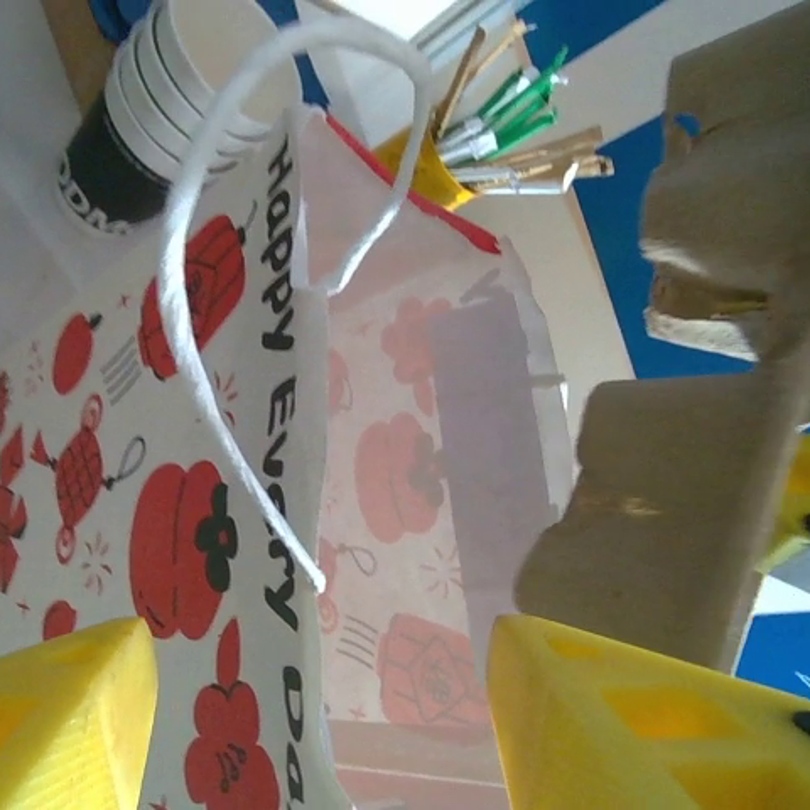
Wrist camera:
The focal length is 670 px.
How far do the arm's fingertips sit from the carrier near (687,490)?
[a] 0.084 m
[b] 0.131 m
a
